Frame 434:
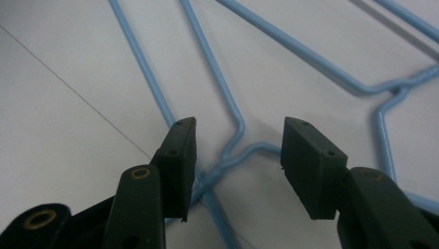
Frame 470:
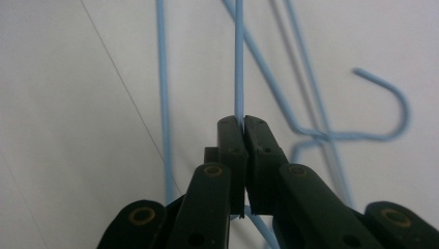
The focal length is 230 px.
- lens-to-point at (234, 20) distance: 17.6 centimeters
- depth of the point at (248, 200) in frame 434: 11.8 centimeters
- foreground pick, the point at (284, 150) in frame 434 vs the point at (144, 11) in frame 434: the point at (284, 150) in frame 434
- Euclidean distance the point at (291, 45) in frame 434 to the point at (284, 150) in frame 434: 6.6 centimeters
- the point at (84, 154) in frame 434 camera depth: 13.0 centimeters
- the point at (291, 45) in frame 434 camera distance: 12.6 centimeters
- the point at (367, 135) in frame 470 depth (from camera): 17.9 centimeters
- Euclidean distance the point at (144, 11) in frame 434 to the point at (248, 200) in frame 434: 12.7 centimeters
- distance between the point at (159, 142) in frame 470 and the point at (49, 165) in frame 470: 7.5 centimeters
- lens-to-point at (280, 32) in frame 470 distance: 18.0 centimeters
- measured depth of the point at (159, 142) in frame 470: 16.1 centimeters
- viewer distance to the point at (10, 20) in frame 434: 14.7 centimeters
